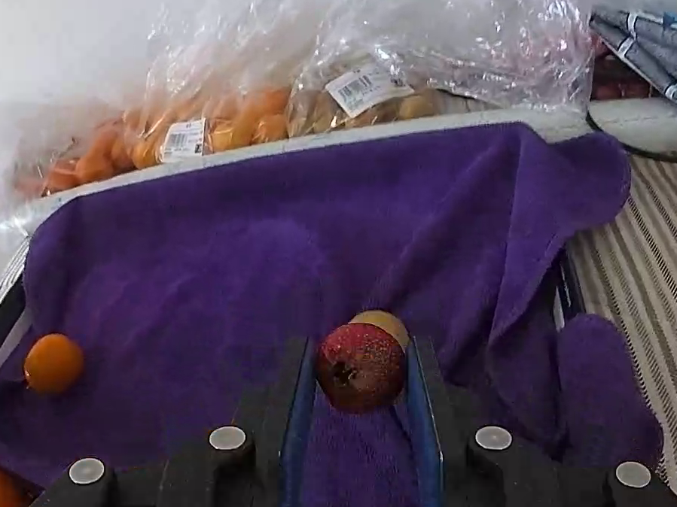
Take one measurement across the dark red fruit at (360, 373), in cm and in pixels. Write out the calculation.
Actual size ≈ 2.3 cm
Edge pixels: (360, 323), (360, 412)
Apparent size = 412 - 323 = 89 px
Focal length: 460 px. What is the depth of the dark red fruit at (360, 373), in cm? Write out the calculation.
Depth = focal length · actual size / apparent size = 460 · 2.3 / 89 = 11.9 cm
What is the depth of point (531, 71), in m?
0.237
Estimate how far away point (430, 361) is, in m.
0.106
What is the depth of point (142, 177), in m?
0.305
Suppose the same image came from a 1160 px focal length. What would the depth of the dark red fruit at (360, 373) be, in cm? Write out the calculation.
Depth = focal length · actual size / apparent size = 1160 · 2.3 / 89 = 30.0 cm
